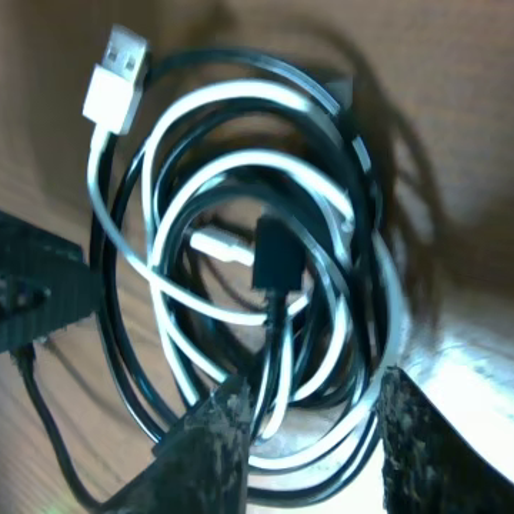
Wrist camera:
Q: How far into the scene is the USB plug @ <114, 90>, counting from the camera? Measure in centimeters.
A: 15.2
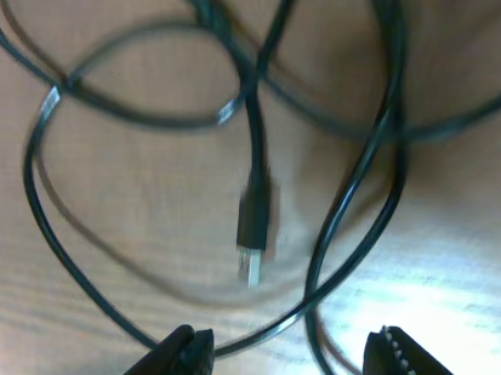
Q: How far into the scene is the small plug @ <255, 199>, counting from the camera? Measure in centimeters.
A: 15.7
